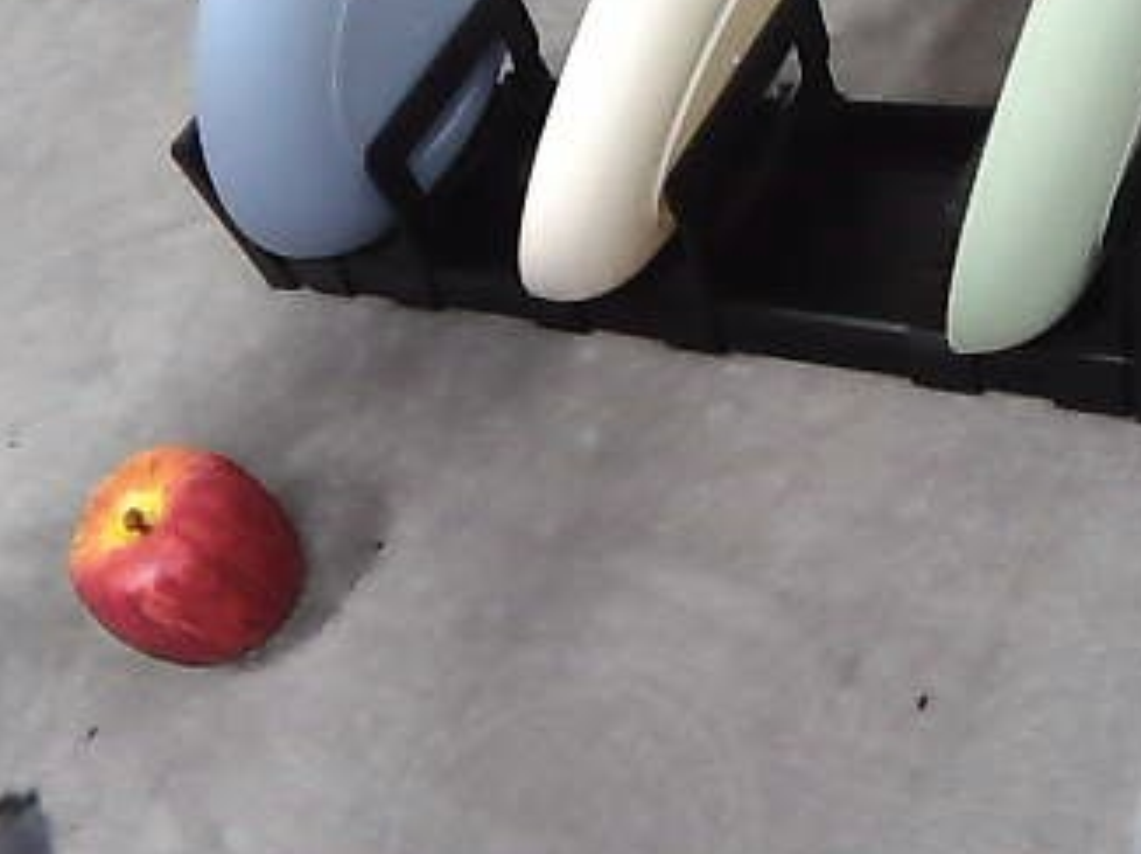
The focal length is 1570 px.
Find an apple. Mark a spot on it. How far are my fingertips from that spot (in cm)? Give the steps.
Where the fingertips would meet: pixel (628, 835), depth ≈ 13.4 cm
Apple: pixel (187, 561), depth ≈ 51.4 cm
Ahead = object depth - fingertip depth = 51.4 - 13.4 = 38.0 cm
Right of the fingertips ≈ -14.4 cm
Down from the fingertips ≈ -1.6 cm
Total distance = √(ahead² + right² + down²) = √(38.0² + (-14.4)² + (-1.6)²) = 40.7 cm
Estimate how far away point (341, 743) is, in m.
0.516
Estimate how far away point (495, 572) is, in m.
0.537
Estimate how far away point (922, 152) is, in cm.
56.9
